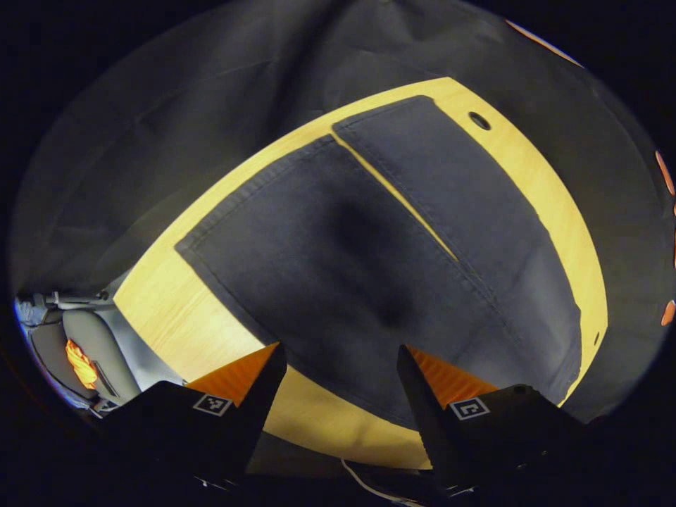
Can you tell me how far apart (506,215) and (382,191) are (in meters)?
0.165

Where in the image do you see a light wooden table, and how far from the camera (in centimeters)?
(191, 331), 13.4 centimeters

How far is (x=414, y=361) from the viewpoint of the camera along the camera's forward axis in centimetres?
11.2

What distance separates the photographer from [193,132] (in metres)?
0.429

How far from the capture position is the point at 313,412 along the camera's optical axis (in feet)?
0.464

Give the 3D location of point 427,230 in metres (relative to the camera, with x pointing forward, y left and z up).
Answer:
(0.177, -0.074, 0.022)

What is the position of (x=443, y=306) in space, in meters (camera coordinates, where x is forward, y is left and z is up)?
(0.170, -0.088, -0.051)

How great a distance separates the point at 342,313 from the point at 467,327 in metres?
0.117

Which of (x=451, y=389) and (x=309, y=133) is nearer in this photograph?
(x=451, y=389)

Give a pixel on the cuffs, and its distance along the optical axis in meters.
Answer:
(246, 191), 0.159 meters

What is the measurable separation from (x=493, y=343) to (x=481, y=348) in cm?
1.8

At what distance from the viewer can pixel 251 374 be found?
0.094m

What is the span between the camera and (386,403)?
148mm

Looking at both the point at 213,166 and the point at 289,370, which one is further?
the point at 213,166

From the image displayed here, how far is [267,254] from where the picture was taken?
15.5cm

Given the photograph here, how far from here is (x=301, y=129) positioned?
17.7cm

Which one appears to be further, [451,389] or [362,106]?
[362,106]

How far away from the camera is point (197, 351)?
0.132m

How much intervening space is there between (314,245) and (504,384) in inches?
10.64
